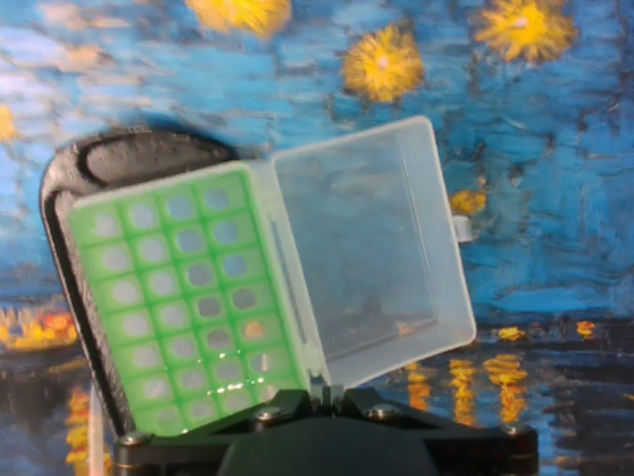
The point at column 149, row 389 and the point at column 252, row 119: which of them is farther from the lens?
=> the point at column 252, row 119
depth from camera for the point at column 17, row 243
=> 42.2cm
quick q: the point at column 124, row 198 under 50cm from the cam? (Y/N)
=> Y
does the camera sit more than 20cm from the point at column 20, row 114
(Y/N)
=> Y
